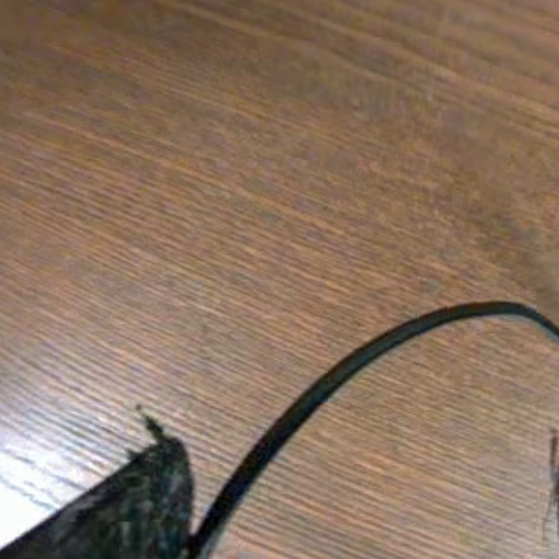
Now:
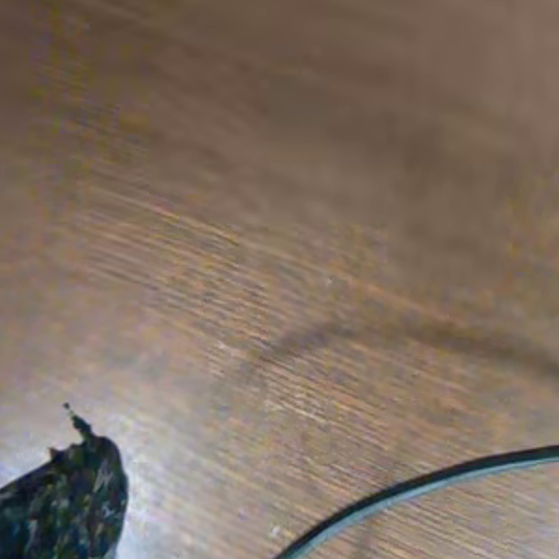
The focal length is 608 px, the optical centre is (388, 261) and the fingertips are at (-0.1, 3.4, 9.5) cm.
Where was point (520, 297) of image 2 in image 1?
[387, 207]
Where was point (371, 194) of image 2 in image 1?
[265, 119]
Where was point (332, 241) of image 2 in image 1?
[231, 159]
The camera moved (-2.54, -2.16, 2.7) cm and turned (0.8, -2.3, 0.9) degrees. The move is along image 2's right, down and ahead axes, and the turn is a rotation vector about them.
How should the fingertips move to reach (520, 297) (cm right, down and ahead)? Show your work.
Match in image 1: (387, 207)
Lens distortion: small
Corrected for the turn = (387, 207) rotated by (-0.8, 2.3, -0.9) degrees = (411, 215)
Disparity in x = 411 − 520 = -109 px
Pixels from centre = 411 − 388 = 23 px
Depth = (focal length × move right − pixels from centre × move ahead) ÷ disparity = (608 × (-2.54) − 23 × 2.7) ÷ (-109) = (-1544.32 − 62.1) ÷ (-109) = -1606.42 ÷ (-109) = 14.7 cm
Right of the camera = (x − centre x) × depth ÷ focal length = (520 − 388) × 14.7 ÷ 608 = 3.2 cm
Down from the camera = (y − centre y) × depth ÷ focal length = (297 − 261) × 14.7 ÷ 608 = 0.9 cm
From the fingertips = (right, down, depth) − fingertips = (3.2, 0.9, 14.7) − (-0.1, 3.4, 9.5) = (3.3, -2.5, 5.2) cm
Is that point where the fingertips would close? no
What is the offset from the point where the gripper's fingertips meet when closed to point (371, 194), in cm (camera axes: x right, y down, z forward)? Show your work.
Match in image 1: (265, 119)
Lens distortion: small
Corrected for the turn = (265, 119) rotated by (-0.8, 2.3, -0.9) degrees = (288, 131)
Disparity in x = 288 − 371 = -83 px
Pixels from centre = 288 − 388 = -100 px
Depth = (focal length × move right − pixels from centre × move ahead) ÷ disparity = (608 × (-2.54) − (-100) × 2.7) ÷ (-83) = (-1544.32 − (-270)) ÷ (-83) = -1274.32 ÷ (-83) = 15.4 cm
Right of the camera = (x − centre x) × depth ÷ focal length = (371 − 388) × 15.4 ÷ 608 = -0.4 cm
Down from the camera = (y − centre y) × depth ÷ focal length = (194 − 261) × 15.4 ÷ 608 = -1.7 cm
From the fingertips = (right, down, depth) − fingertips = (-0.4, -1.7, 15.4) − (-0.1, 3.4, 9.5) = (-0.3, -5.1, 5.9) cm
Is that point where the fingertips would close? no
